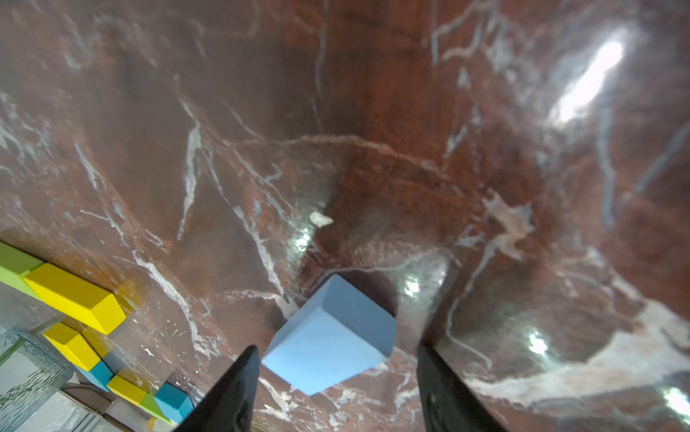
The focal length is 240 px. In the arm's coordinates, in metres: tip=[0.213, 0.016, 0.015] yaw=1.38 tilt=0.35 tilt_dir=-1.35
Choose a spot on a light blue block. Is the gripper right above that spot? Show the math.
Light blue block: pixel (336, 338)
Spot straight below the gripper: (338, 355)
Offset right in the picture ≈ 0.001 m
Offset up in the picture ≈ 0.017 m
Picture right, in the arm's axes = (cos(yaw), sin(yaw)) = (cos(1.38), sin(1.38)) = (0.190, 0.982)
Picture up, in the arm's axes = (-sin(yaw), cos(yaw)) = (-0.982, 0.190)
Move = offset right × picture right + offset up × picture up = 0.001 × (0.190, 0.982) + 0.017 × (-0.982, 0.190) = (-0.017, 0.004) m
Goal = tip + move = (0.213, 0.016) + (-0.017, 0.004) = (0.196, 0.020) m
Length of the move = √((-0.017)² + 0.004²) = 0.017 m
Lined up (within 0.02 m)? 0.017 < 0.02, so yes
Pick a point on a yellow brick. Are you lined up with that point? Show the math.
Yellow brick: pixel (120, 386)
Spot straight below the gripper: (338, 355)
Offset right in the picture ≈ -0.295 m
Offset up in the picture ≈ -0.250 m
Picture right, in the arm's axes = (cos(yaw), sin(yaw)) = (cos(1.38), sin(1.38)) = (0.190, 0.982)
Picture up, in the arm's axes = (-sin(yaw), cos(yaw)) = (-0.982, 0.190)
Move = offset right × picture right + offset up × picture up = -0.295 × (0.190, 0.982) + (-0.250) × (-0.982, 0.190) = (0.189, -0.337) m
Goal = tip + move = (0.213, 0.016) + (0.189, -0.337) = (0.402, -0.321) m
Length of the move = √(0.189² + (-0.337)²) = 0.386 m
Lined up (within 0.02 m)? 0.386 ≥ 0.02, so no
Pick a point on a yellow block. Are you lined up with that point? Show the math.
Yellow block: pixel (80, 299)
Spot straight below the gripper: (338, 355)
Offset right in the picture ≈ -0.180 m
Offset up in the picture ≈ -0.038 m (measured parallel to the ground, though from here the point appears above the landing spot)
Picture right, in the arm's axes = (cos(yaw), sin(yaw)) = (cos(1.38), sin(1.38)) = (0.190, 0.982)
Picture up, in the arm's axes = (-sin(yaw), cos(yaw)) = (-0.982, 0.190)
Move = offset right × picture right + offset up × picture up = -0.180 × (0.190, 0.982) + (-0.038) × (-0.982, 0.190) = (0.003, -0.184) m
Goal = tip + move = (0.213, 0.016) + (0.003, -0.184) = (0.216, -0.168) m
Length of the move = √(0.003² + (-0.184)²) = 0.184 m
Lined up (within 0.02 m)? 0.184 ≥ 0.02, so no
